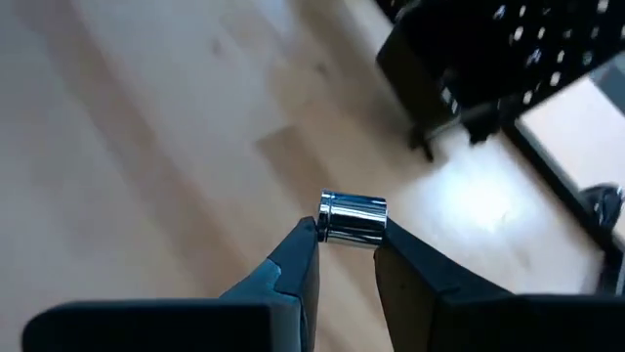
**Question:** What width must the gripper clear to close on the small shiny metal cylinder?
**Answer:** 2.0 cm

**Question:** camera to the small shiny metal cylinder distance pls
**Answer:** 9.3 cm

